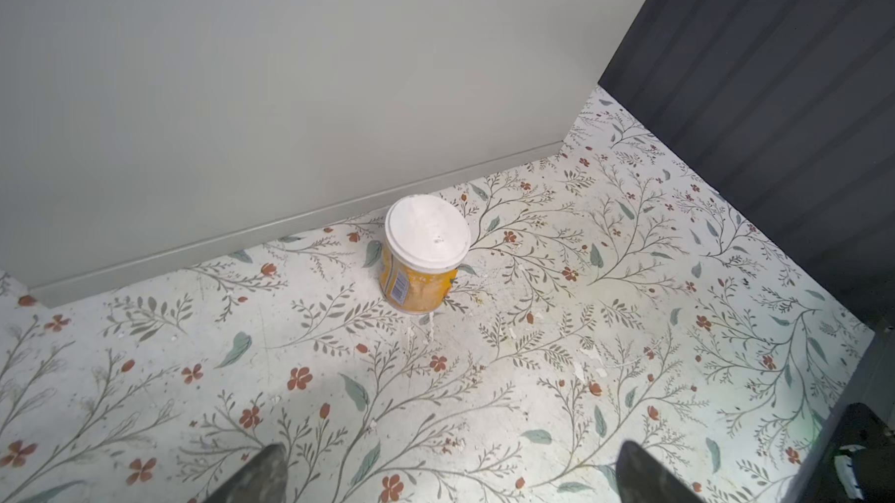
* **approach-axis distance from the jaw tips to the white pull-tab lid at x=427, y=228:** 17.3 centimetres
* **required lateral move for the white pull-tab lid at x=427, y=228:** left
